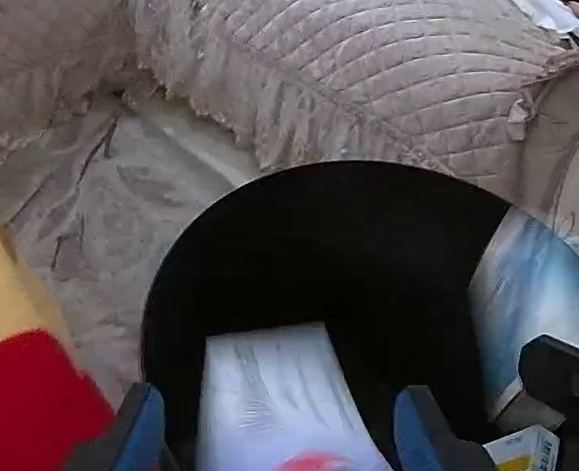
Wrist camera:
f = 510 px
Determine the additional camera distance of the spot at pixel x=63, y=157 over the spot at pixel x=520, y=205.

36.5 cm

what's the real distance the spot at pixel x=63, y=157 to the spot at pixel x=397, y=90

68.8 cm

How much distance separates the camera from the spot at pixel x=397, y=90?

63.9 cm

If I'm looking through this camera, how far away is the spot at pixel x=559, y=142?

53.6 cm

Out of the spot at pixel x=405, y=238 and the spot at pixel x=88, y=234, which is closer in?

the spot at pixel x=405, y=238

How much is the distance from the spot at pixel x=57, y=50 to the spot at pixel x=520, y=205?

89.7 cm

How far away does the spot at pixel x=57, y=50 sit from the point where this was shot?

91.9 cm

